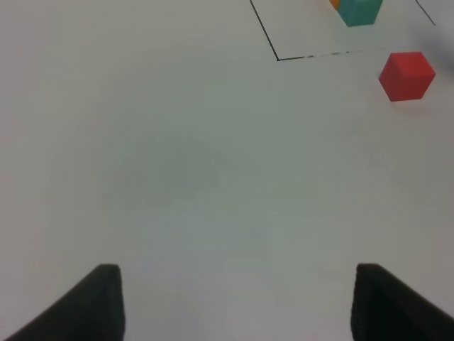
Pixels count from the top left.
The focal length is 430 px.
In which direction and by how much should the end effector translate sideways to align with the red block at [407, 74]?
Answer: 18.9 cm to the right
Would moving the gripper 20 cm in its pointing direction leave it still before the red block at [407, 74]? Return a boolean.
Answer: True
